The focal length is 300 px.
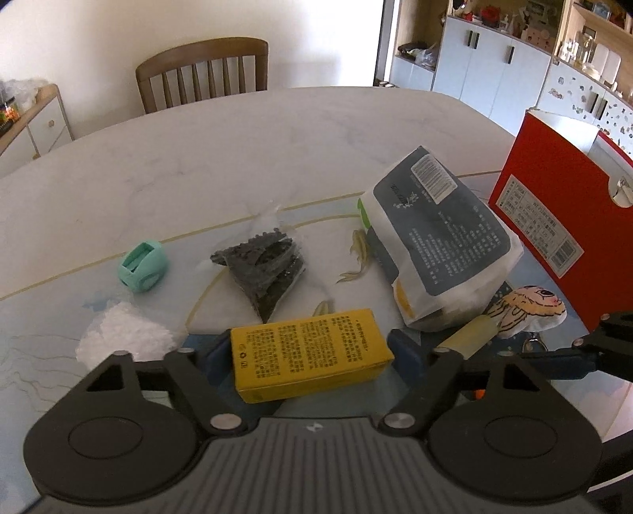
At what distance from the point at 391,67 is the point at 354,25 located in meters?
1.96

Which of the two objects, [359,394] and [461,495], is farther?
[359,394]

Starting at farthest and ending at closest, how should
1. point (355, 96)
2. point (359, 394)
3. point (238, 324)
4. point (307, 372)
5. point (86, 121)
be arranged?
point (86, 121), point (355, 96), point (238, 324), point (359, 394), point (307, 372)

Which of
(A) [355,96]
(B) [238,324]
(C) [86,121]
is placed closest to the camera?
(B) [238,324]

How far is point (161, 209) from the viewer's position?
0.759 feet

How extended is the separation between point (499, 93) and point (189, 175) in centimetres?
223.3

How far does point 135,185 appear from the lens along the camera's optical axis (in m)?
0.25

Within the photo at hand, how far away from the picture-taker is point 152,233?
0.21m

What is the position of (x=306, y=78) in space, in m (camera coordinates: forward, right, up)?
(1.030, -0.030, 0.751)

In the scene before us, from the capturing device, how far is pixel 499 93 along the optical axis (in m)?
1.54

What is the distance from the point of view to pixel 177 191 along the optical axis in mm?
247

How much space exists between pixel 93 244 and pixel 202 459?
23.5cm

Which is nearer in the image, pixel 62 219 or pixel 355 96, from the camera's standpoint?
pixel 62 219

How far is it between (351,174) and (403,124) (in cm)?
16.2

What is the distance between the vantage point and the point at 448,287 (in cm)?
15.9

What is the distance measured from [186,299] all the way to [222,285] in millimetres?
25

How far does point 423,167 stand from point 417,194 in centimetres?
1.8

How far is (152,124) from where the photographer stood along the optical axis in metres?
0.34

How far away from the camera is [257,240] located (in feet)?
0.61

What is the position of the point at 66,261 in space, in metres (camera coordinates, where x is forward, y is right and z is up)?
(0.190, -0.213, 0.002)

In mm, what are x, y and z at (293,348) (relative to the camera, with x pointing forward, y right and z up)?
(130, -9, -38)

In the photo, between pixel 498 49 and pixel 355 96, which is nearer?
pixel 355 96

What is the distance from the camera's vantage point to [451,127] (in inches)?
15.01
